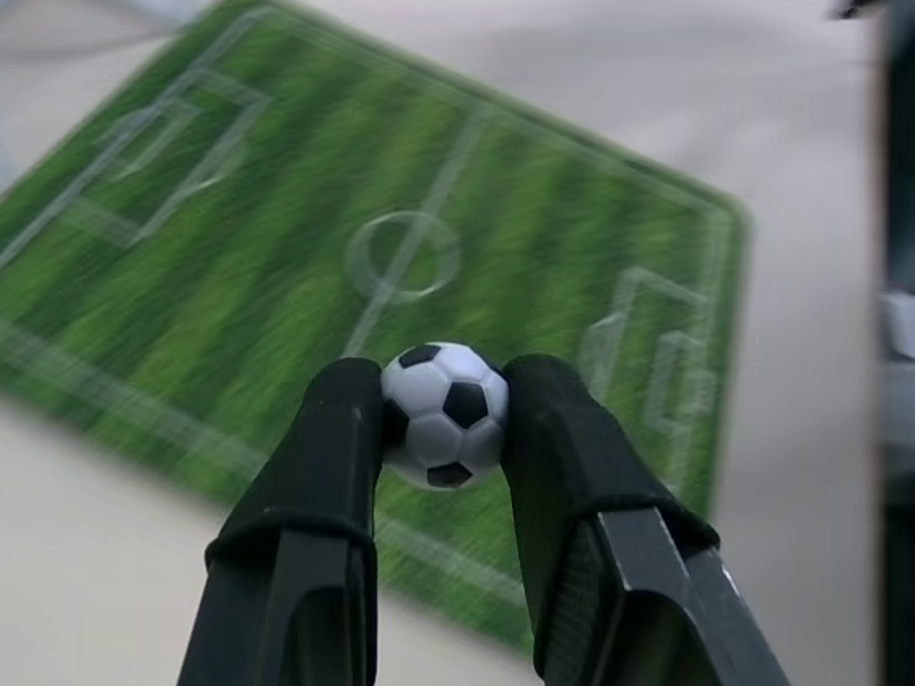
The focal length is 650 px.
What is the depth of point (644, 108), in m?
0.268
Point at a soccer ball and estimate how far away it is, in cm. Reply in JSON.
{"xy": [444, 392], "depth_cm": 8.5}
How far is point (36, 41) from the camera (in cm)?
23.9
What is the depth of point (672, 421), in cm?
19.3
